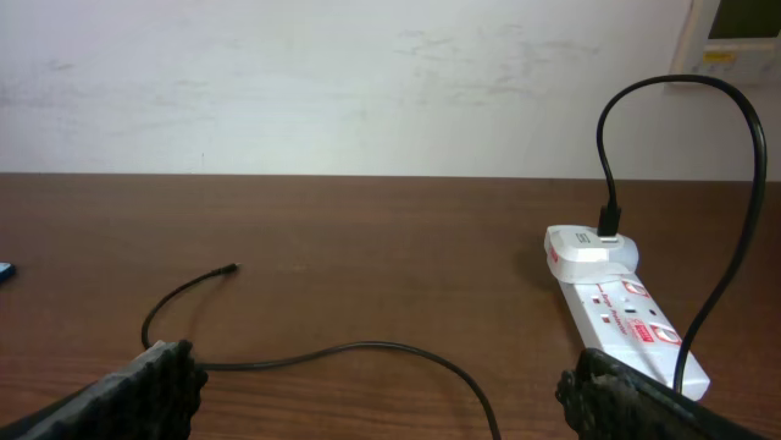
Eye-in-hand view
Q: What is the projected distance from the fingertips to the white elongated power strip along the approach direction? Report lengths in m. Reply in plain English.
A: Measured along the approach axis, the fingertips are short of the white elongated power strip by 0.168 m.
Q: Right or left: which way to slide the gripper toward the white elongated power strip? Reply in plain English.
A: To bring the tool in line with the white elongated power strip, nudge it right.
